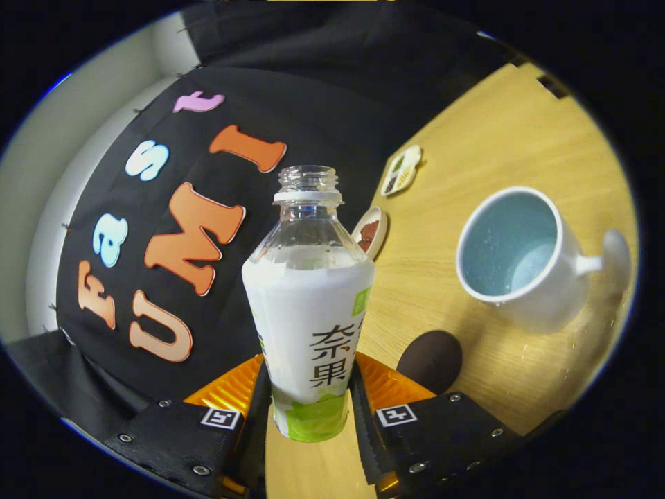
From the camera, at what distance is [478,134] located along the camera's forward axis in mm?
320

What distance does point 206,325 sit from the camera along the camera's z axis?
61.7 centimetres

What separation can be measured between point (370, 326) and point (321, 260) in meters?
0.334

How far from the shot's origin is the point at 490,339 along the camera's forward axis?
0.553 ft

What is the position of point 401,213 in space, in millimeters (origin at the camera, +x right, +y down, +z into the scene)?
(157, -93, 492)

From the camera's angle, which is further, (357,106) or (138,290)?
(357,106)

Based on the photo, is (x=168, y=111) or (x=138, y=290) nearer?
(x=138, y=290)

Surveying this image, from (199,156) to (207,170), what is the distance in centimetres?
9.6

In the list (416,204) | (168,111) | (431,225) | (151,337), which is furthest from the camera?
(168,111)

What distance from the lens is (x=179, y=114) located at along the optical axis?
677mm

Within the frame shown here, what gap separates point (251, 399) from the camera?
81mm

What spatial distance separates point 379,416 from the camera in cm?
6.7

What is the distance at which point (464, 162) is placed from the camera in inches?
13.56

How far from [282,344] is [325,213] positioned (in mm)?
69

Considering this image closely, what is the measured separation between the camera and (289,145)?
0.745 meters

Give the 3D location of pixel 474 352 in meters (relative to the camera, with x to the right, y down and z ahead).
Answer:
(0.149, 0.116, 0.175)

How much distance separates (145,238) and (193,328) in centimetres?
40.6

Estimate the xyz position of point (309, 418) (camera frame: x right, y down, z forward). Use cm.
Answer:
(-1.1, 12.3, 10.5)

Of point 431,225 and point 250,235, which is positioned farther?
point 250,235

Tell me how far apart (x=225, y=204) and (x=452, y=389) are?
756mm

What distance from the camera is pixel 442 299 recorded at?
264mm

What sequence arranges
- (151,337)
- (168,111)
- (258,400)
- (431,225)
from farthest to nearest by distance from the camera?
(168,111) > (151,337) > (431,225) > (258,400)

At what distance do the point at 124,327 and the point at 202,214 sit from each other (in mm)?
624
